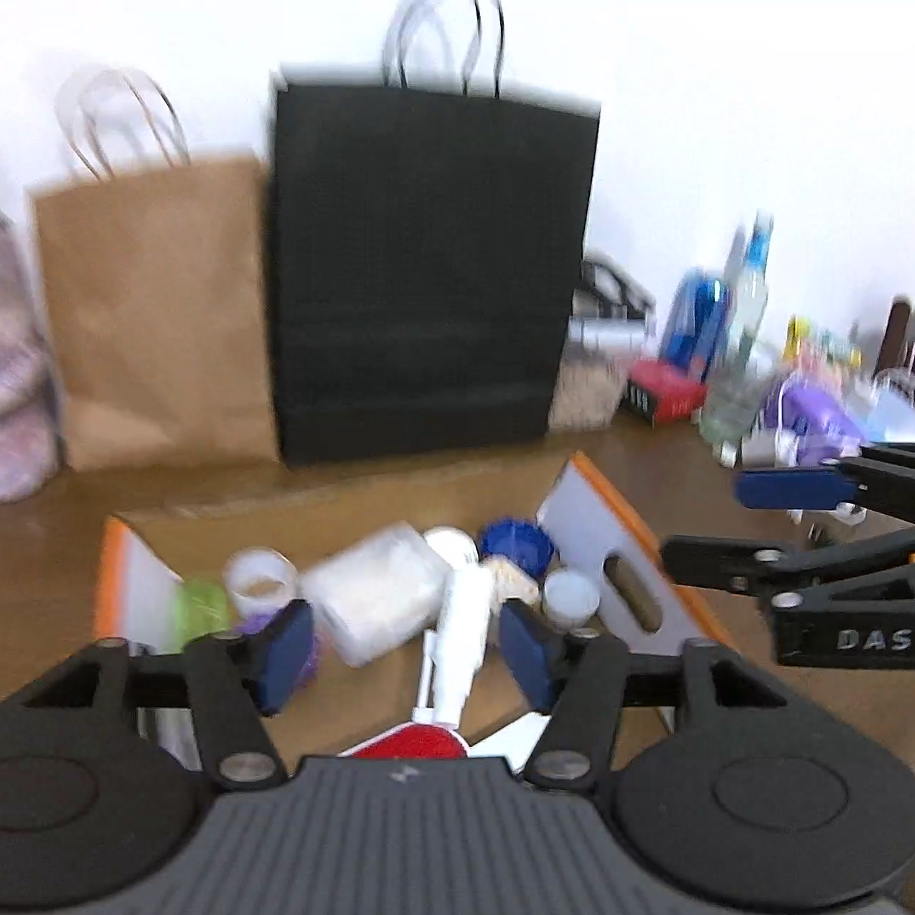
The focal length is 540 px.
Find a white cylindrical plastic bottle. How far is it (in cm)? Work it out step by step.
Pixel: (463, 623)
Edge pixels: (437, 642), (484, 650)
Apparent size = sqrt((484 - 437)^2 + (650 - 642)^2) = 48 px
True size ≈ 2.7 cm
Depth = focal length * true size / apparent size = 540 * 2.7 / 48 = 30.4 cm
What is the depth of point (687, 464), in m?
0.518
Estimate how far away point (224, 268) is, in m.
0.380
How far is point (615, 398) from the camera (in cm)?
54.0
